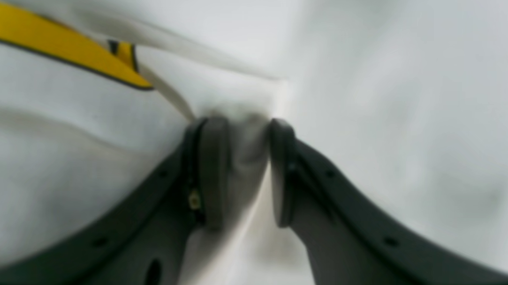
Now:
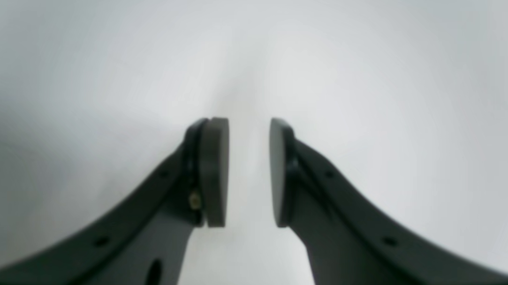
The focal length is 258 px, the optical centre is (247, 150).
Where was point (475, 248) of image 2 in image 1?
out of view
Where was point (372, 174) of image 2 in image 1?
out of view
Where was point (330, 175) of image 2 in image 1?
on the gripper
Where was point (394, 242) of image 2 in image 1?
on the gripper
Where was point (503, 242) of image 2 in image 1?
out of view
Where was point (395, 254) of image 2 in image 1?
on the gripper
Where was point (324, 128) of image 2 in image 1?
hidden
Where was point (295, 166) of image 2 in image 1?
on the gripper
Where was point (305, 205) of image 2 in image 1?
on the gripper
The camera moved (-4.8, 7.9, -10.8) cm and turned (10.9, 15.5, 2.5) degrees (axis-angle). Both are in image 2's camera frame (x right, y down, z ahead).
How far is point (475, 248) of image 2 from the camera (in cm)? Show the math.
In image 1: out of view, so can't triangulate
Estimated depth ≈ 24.8 cm
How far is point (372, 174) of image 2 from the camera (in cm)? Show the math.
In image 1: out of view, so can't triangulate
Estimated depth ≈ 24.5 cm
